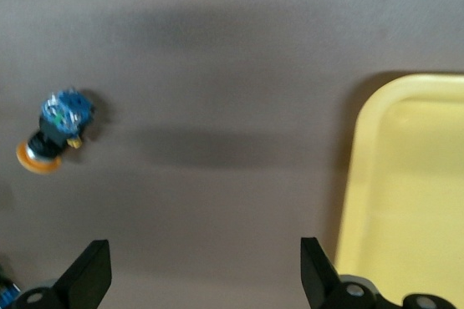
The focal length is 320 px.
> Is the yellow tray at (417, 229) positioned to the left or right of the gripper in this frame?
right
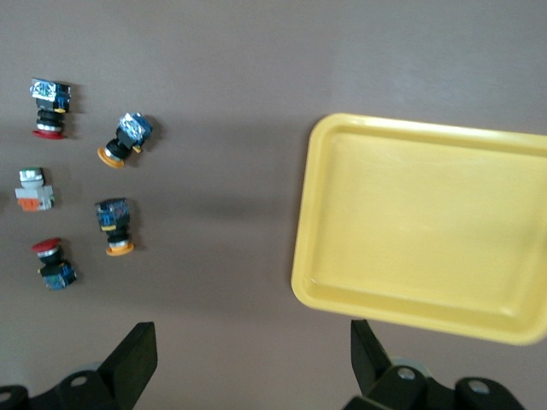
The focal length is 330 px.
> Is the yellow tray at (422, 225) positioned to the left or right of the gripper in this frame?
right
